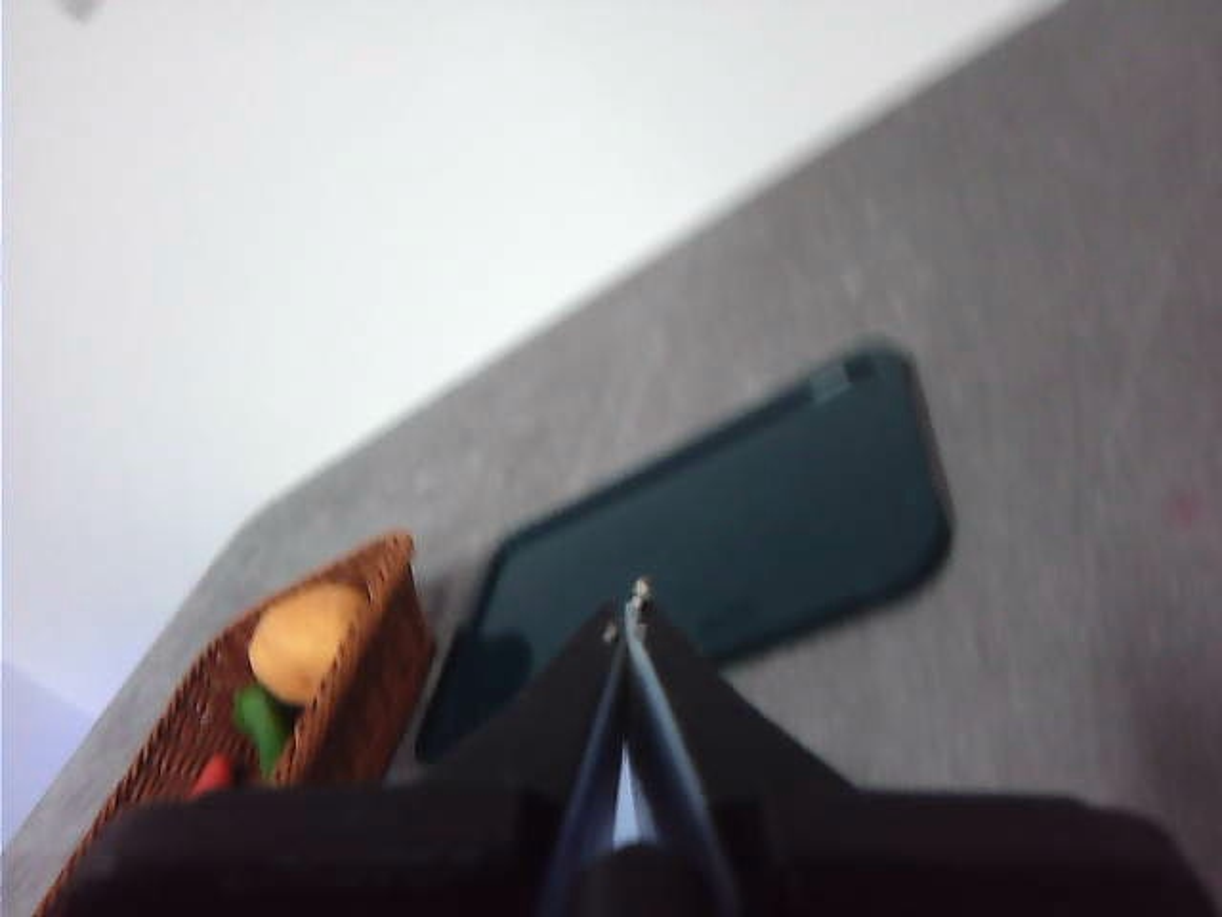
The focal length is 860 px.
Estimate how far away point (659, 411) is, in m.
0.518
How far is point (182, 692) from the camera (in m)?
0.522
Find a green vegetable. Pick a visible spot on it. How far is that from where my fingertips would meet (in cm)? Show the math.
Where the fingertips would meet: pixel (633, 662), depth ≈ 12.3 cm
Green vegetable: pixel (260, 717), depth ≈ 46.6 cm
Ahead = object depth - fingertip depth = 46.6 - 12.3 = 34.3 cm
Right of the fingertips ≈ -19.8 cm
Down from the fingertips ≈ 11.1 cm
Distance = √(ahead² + right² + down²) = √(34.3² + (-19.8)² + 11.1²) = 41.1 cm
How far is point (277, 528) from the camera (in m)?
0.952
